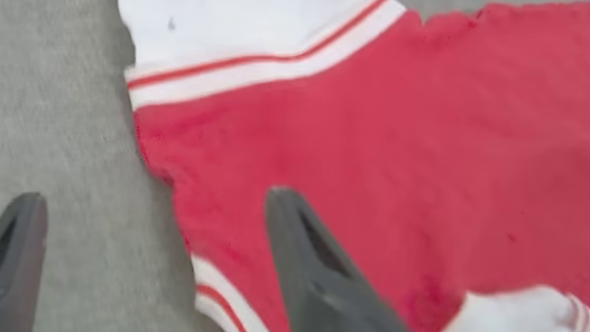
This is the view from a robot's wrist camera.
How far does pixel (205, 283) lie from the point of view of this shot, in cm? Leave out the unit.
18.0
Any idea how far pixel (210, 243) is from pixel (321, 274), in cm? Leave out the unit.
10.7
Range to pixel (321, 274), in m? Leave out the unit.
0.087
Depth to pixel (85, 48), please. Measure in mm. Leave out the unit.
208
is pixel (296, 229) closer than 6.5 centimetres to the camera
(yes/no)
no
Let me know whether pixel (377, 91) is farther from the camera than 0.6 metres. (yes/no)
no
